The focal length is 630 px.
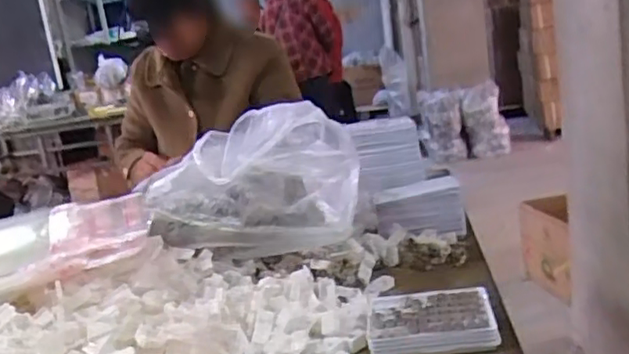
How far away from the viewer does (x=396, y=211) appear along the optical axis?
938 mm

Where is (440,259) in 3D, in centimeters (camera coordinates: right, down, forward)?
(17.2, 11.3, 86.9)

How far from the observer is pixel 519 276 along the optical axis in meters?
2.491

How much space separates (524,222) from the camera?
225.6cm

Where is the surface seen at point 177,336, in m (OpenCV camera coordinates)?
(-0.129, 0.151, 0.600)

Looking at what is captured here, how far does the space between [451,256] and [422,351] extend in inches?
10.23

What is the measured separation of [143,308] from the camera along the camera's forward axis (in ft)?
2.077

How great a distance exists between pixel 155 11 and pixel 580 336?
1.566 metres

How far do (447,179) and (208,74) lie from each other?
65.7 cm

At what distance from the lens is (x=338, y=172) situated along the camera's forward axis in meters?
0.766

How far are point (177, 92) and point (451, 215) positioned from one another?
0.794 metres

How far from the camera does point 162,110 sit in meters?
1.525

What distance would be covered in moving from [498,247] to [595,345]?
0.784m

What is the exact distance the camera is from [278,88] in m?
1.424

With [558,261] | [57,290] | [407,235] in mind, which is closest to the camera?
[57,290]

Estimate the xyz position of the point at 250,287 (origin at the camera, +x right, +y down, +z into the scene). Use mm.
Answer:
(-75, 129, 743)

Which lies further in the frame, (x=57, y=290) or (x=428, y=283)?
(x=428, y=283)

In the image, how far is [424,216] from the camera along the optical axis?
3.068 feet

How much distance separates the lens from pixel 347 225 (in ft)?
2.418

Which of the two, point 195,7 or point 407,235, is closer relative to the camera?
point 407,235

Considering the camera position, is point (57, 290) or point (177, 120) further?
point (177, 120)

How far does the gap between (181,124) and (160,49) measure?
197mm

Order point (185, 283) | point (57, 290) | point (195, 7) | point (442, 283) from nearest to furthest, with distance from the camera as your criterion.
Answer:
1. point (57, 290)
2. point (185, 283)
3. point (442, 283)
4. point (195, 7)
